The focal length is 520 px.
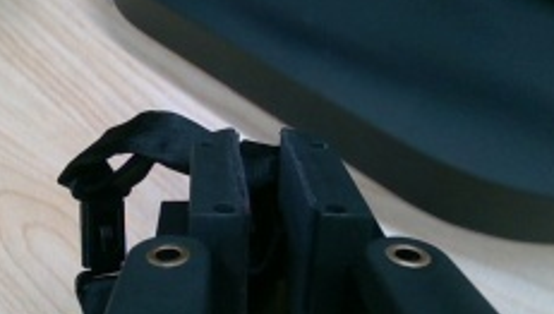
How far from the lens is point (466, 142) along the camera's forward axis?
0.704ft

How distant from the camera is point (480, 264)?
186 millimetres

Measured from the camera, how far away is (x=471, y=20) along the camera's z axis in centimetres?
25.9

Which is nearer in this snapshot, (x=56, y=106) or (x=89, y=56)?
(x=56, y=106)

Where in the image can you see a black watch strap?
[106,183]

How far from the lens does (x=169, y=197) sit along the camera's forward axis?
19.7 centimetres

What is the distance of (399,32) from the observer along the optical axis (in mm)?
253

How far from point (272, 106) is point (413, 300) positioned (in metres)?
0.157

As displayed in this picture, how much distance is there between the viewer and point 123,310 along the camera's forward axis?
0.059 meters

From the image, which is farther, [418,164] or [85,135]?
[85,135]

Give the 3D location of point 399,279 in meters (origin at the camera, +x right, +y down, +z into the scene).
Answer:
(0.015, 0.016, 0.069)

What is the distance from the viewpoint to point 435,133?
0.217 meters

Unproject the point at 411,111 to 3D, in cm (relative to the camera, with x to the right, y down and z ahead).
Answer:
(5.5, -1.9, 22.4)

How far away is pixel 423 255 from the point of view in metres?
0.075

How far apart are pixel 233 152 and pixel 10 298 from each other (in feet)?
0.387

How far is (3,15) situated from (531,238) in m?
0.261

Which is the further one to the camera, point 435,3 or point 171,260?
point 435,3

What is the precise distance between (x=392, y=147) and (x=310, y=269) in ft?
0.359
